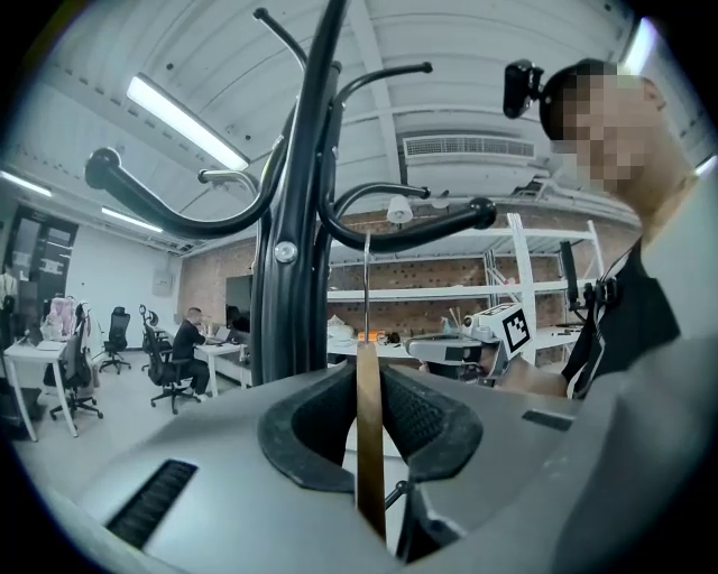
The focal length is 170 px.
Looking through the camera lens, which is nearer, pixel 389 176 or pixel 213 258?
pixel 389 176

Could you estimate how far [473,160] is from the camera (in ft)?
3.913

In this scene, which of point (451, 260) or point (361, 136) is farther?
point (451, 260)

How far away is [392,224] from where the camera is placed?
1.954 m

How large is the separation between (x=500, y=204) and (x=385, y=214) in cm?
146.5

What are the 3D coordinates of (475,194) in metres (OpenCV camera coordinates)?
(1.303, -1.032, 1.575)

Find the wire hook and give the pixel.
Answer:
[366,280]

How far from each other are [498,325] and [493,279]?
1613mm

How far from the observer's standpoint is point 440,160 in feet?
4.230

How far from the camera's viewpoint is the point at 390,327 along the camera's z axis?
177.1 centimetres

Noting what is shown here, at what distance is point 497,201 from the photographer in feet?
4.905

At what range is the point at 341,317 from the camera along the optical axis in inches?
75.68

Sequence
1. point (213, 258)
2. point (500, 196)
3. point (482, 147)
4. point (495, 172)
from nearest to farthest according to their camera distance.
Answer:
1. point (482, 147)
2. point (495, 172)
3. point (500, 196)
4. point (213, 258)

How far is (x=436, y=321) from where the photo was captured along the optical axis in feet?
5.386

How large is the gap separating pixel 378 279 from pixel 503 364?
1.686 meters

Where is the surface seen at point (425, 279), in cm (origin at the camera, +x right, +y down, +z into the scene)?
(69.7, -5.8, 173.6)

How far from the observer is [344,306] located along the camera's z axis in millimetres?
1931

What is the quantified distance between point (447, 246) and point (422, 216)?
2.078 ft
